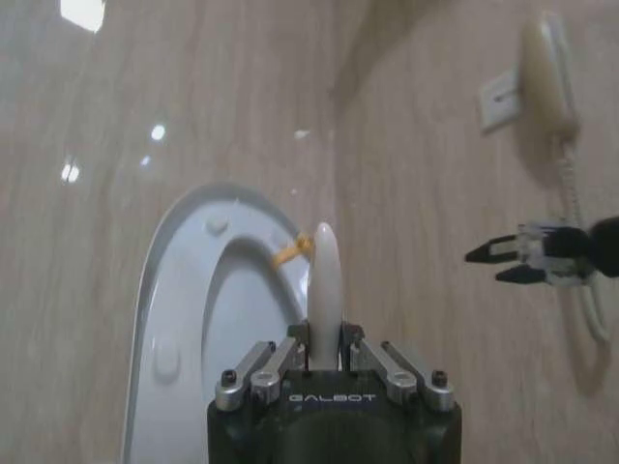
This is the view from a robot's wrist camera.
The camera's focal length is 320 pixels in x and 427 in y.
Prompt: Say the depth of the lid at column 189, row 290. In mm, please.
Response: Approximately 451 mm

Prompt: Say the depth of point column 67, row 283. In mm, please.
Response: Approximately 614 mm

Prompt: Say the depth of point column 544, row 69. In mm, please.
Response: Approximately 594 mm

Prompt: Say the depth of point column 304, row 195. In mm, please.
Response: Approximately 1033 mm

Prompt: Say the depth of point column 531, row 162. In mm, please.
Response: Approximately 668 mm

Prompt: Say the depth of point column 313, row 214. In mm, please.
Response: Approximately 1041 mm

